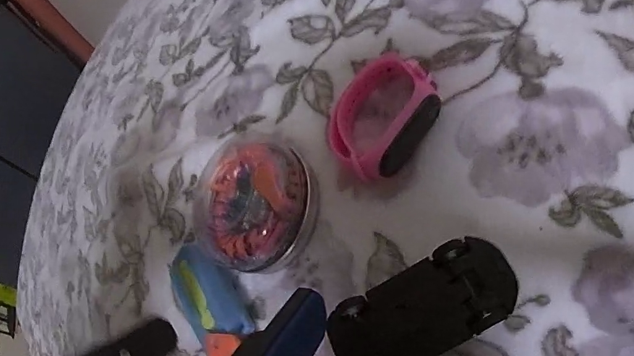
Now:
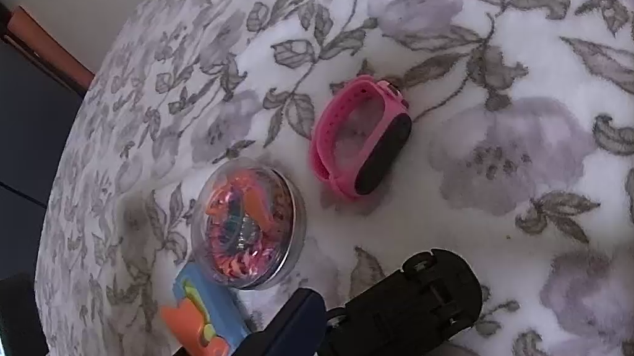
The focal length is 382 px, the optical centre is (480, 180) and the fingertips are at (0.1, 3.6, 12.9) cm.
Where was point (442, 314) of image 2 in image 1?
[474, 306]
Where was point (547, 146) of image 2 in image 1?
[581, 138]
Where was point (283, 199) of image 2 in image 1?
[297, 177]
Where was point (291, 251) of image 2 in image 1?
[302, 234]
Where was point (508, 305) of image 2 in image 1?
[538, 298]
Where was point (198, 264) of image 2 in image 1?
[197, 244]
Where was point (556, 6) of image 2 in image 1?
[591, 0]
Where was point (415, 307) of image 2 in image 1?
[444, 298]
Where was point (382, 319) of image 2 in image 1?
[406, 310]
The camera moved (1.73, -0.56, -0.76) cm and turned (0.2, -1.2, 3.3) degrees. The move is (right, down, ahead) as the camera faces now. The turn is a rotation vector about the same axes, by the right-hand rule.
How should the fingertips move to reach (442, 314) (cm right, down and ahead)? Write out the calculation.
Match in image 1: (474, 306)
Lens distortion: small
With the camera's turn undone = (474, 306) rotated by (-0.2, 1.2, -3.3) degrees = (489, 307)
Parallax in x = 489 - 442 = 47 px
Pixels from centre = 489 - 480 = 9 px
Depth = (focal length * move right - pixels from centre * move ahead) / parallax = (382 * 1.73 - 9 * (-0.76)) / 47 = (660.86 - (-6.84)) / 47 = 667.7 / 47 = 14.2 cm
Right of the camera ≈ -1.5 cm
Down from the camera ≈ 5.2 cm
Offset = (right, down, depth) - fingertips = (-1.5, 5.2, 14.2) - (0.1, 3.6, 12.9) = (-1.6, 1.6, 1.3) cm
Is that point where the fingertips would close? no
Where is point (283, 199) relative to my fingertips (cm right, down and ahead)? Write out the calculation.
Match in image 1: (297, 177)
Lens distortion: too large to triangulate
Depth ≈ 17.6 cm
Right of the camera ≈ -10.0 cm
Down from the camera ≈ 1.0 cm
Offset = (right, down, depth) - fingertips = (-10.0, 1.0, 17.6) - (0.1, 3.6, 12.9) = (-10.1, -2.6, 4.7) cm
Is that point where the fingertips would close? no
